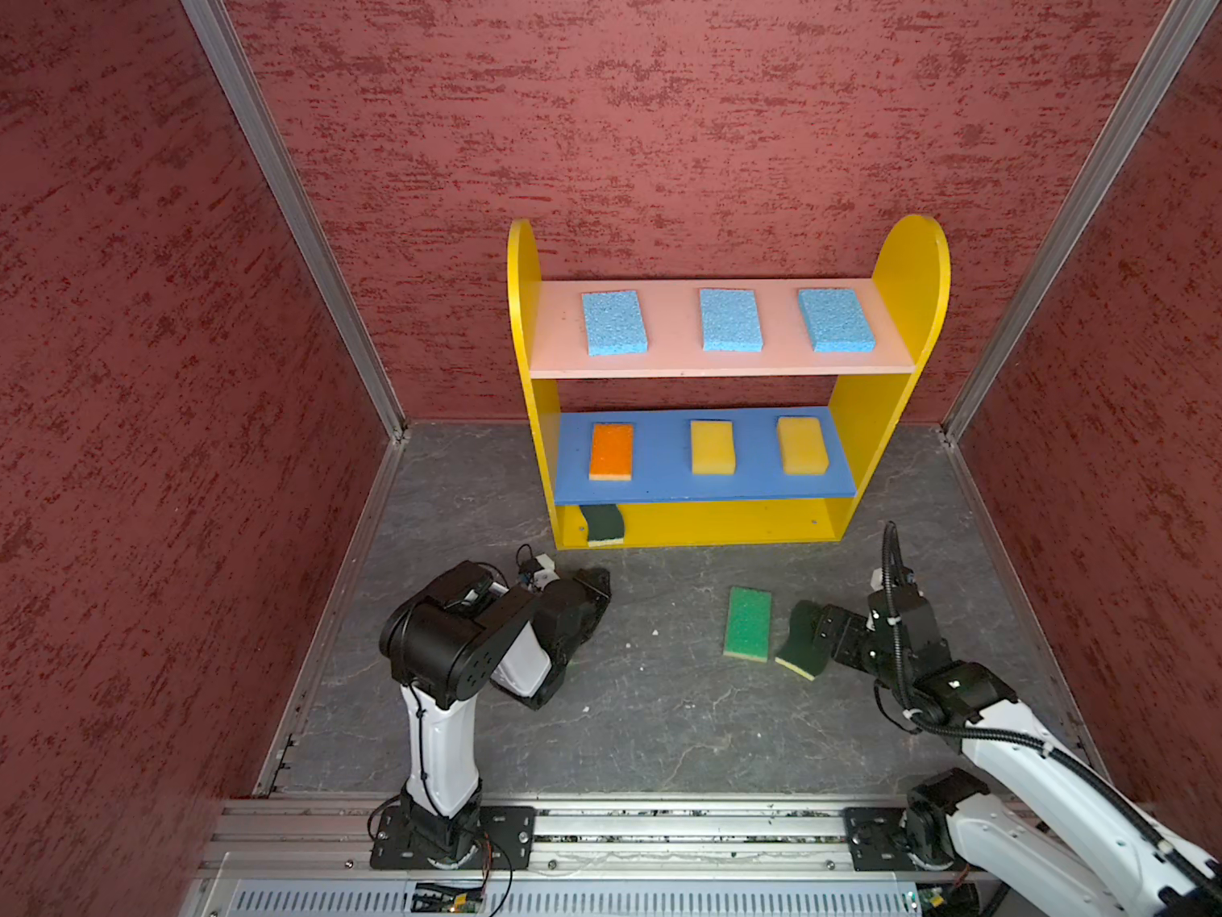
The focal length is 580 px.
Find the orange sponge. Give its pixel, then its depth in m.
(613, 445), 0.985 m
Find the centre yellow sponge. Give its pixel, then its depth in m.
(801, 443), 0.984 m
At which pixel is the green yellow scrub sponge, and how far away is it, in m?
(748, 634), 0.926 m
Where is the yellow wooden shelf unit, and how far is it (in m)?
(707, 411), 1.031 m
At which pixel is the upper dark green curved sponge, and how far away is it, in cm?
(806, 652), 91.7 cm
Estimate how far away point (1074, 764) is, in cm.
50.3
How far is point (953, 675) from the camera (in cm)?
60.7
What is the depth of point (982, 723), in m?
0.557
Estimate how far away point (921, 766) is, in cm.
82.4
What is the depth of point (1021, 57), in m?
0.755
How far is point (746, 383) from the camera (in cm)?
118.5
